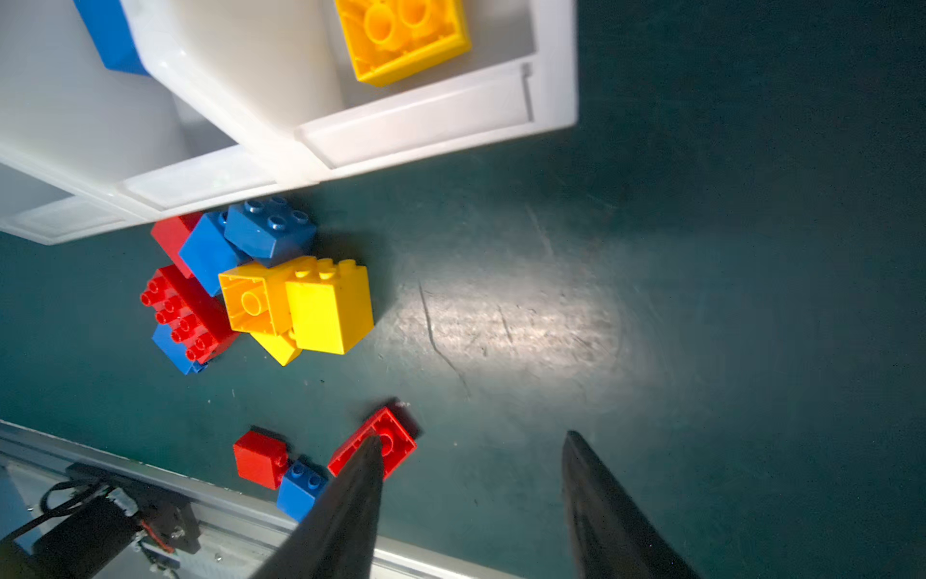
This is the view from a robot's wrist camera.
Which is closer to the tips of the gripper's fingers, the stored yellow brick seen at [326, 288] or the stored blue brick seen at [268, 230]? the stored yellow brick
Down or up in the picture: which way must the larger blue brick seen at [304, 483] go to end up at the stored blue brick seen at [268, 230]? up
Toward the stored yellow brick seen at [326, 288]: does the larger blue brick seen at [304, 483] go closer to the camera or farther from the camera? closer
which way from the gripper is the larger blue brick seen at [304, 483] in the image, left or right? left
